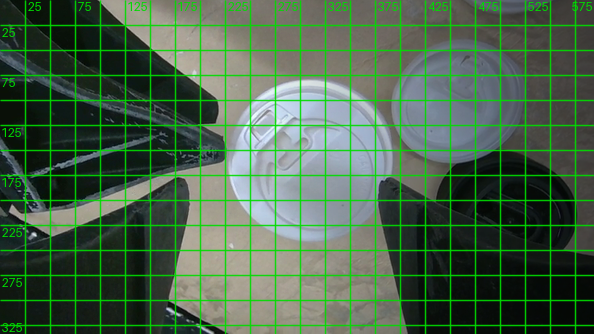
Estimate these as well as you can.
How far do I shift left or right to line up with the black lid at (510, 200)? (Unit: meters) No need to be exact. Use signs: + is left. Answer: -0.16
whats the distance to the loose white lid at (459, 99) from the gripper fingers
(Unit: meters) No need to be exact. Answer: 0.19
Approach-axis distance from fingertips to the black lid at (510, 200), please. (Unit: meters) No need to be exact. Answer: 0.04
